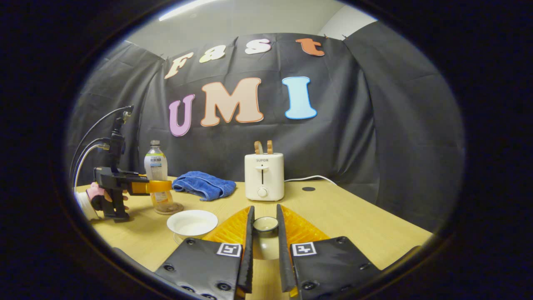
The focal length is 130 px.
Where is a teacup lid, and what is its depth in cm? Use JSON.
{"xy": [265, 225], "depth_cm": 11.3}
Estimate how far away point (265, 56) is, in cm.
72.8
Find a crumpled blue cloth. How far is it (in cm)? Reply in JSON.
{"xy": [204, 185], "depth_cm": 46.5}
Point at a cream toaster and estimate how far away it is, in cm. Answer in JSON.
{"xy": [264, 177], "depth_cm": 42.6}
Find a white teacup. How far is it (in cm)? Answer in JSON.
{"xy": [192, 223], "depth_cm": 17.9}
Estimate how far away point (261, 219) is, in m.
0.12
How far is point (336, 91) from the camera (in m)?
0.66
